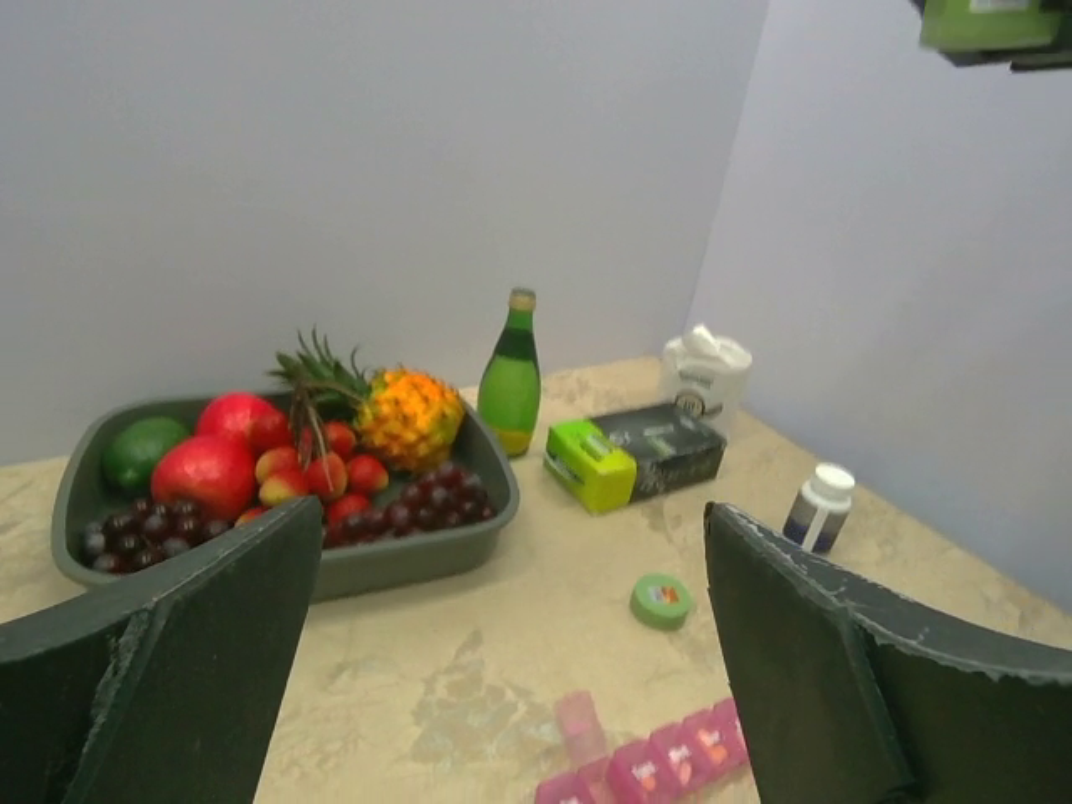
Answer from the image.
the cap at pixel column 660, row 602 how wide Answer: about 4.9 cm
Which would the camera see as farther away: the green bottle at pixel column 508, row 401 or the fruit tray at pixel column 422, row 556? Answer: the green bottle
